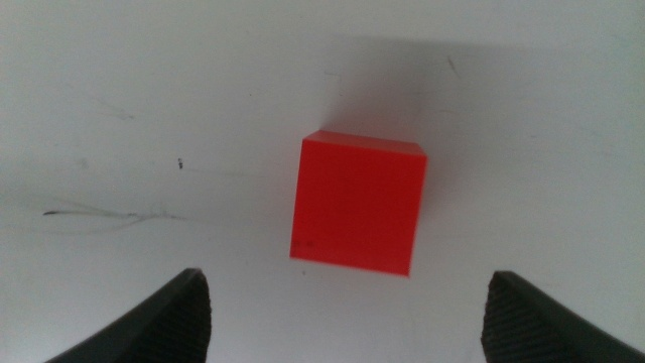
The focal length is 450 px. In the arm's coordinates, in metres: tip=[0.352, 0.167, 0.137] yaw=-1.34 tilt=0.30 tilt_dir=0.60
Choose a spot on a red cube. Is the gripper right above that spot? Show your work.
Red cube: at (361, 172)
Spot straight below the gripper: (354, 255)
Error right in the picture ≈ 0.002 m
Error up in the picture ≈ 0.032 m
Picture right, in the arm's axes = (cos(yaw), sin(yaw)) = (cos(-1.34), sin(-1.34)) = (0.229, -0.973)
Picture up, in the arm's axes = (-sin(yaw), cos(yaw)) = (0.973, 0.229)
Move = error right × picture right + error up × picture up = 0.002 × (0.229, -0.973) + 0.032 × (0.973, 0.229) = (0.032, 0.005) m
New position = tip + move = (0.352, 0.167) + (0.032, 0.005) = (0.384, 0.172) m
Distance to move = √(0.032² + 0.005²) = 0.032 m
Lined up (within 0.02 m)? 0.032 ≥ 0.02, so no
